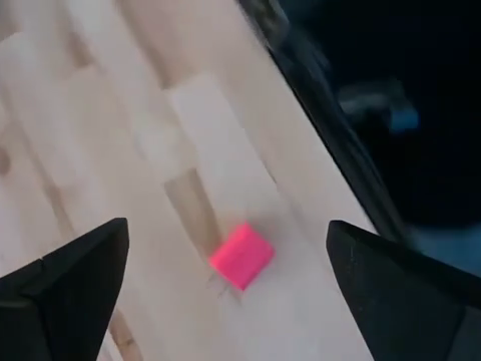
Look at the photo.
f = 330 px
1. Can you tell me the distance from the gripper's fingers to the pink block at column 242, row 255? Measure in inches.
About 5.2 inches
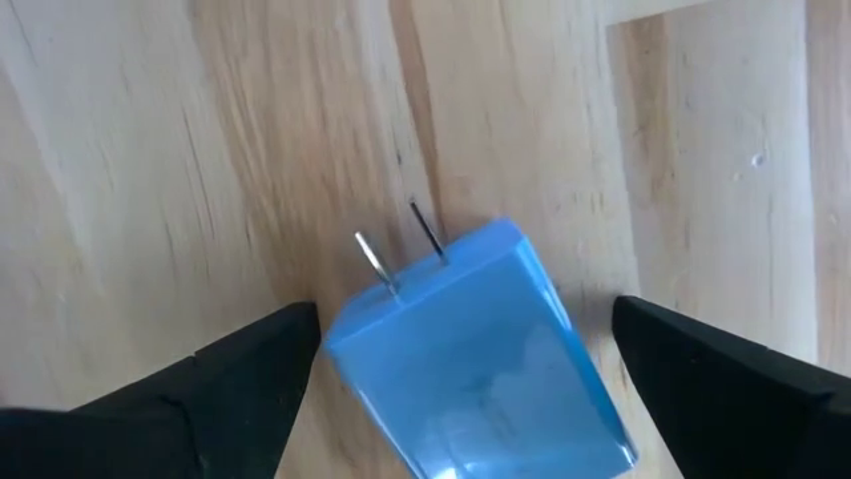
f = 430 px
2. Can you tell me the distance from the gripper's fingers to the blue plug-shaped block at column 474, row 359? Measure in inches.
About 1.4 inches
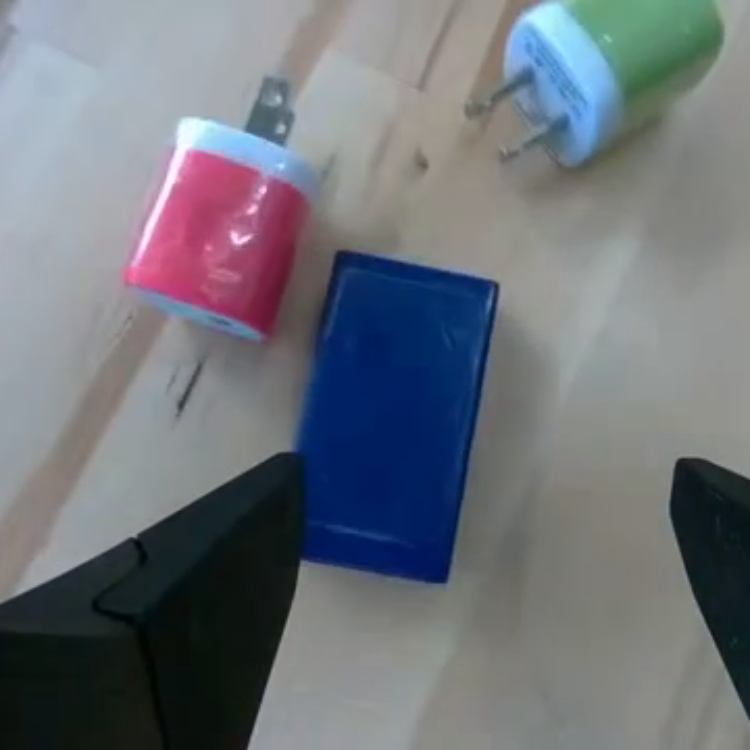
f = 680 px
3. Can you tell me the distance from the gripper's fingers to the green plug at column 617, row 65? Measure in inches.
About 3.4 inches
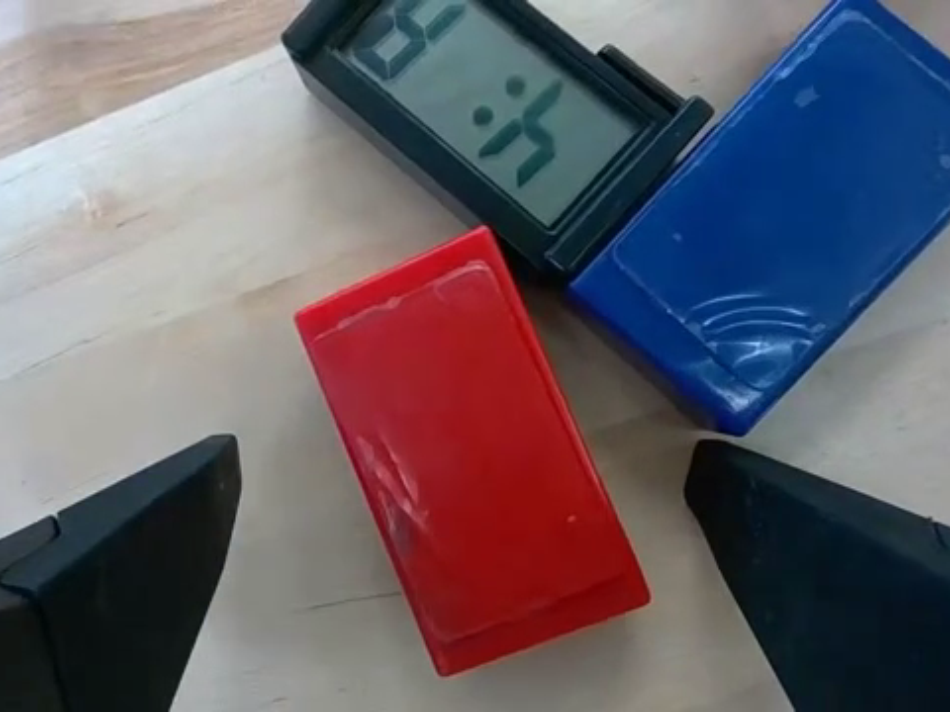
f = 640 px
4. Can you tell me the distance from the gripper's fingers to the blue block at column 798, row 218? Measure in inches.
About 2.5 inches
